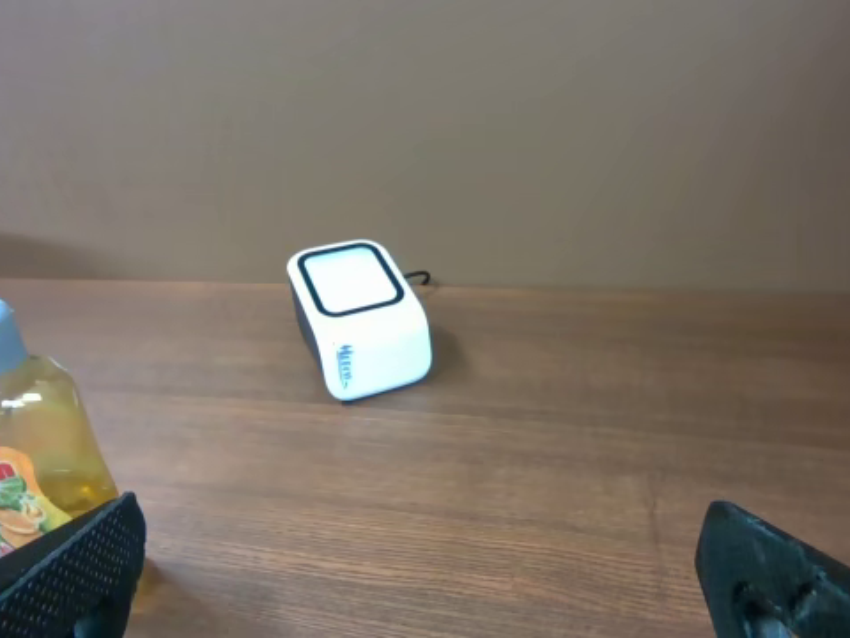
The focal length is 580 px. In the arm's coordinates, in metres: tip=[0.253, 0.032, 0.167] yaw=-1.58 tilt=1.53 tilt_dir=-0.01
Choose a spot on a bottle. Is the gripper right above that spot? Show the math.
Bottle: at (11, 419)
Where the gripper would land: below the picture
Gap right in the picture ≈ -0.177 m
Gap up in the picture ≈ 0.127 m
Picture right, in the arm's axes = (cos(yaw), sin(yaw)) = (cos(-1.58), sin(-1.58)) = (-0.009, -1.000)
Picture up, in the arm's axes = (-sin(yaw), cos(yaw)) = (1.000, -0.009)
Move = gap right · picture right + gap up · picture up = -0.177 · (-0.009, -1.000) + 0.127 · (1.000, -0.009) = (0.129, 0.176) m
Goal = tip + move = (0.253, 0.032) + (0.129, 0.176) = (0.382, 0.208) m
Length of the move = √(0.129² + 0.176²) = 0.218 m
Lined up (within 0.02 m)? 0.218 ≥ 0.02, so no
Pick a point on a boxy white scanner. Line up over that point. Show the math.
Boxy white scanner: at (362, 318)
Where the gripper would land: below the picture
Gap right in the picture ≈ -0.051 m
Gap up in the picture ≈ 0.325 m
Picture right, in the arm's axes = (cos(yaw), sin(yaw)) = (cos(-1.58), sin(-1.58)) = (-0.009, -1.000)
Picture up, in the arm's axes = (-sin(yaw), cos(yaw)) = (1.000, -0.009)
Move = gap right · picture right + gap up · picture up = -0.051 · (-0.009, -1.000) + 0.325 · (1.000, -0.009) = (0.325, 0.048) m
Goal = tip + move = (0.253, 0.032) + (0.325, 0.048) = (0.578, 0.080) m
Length of the move = √(0.325² + 0.048²) = 0.329 m
Lined up before moving (within 0.02 m)? 0.329 ≥ 0.02, so no
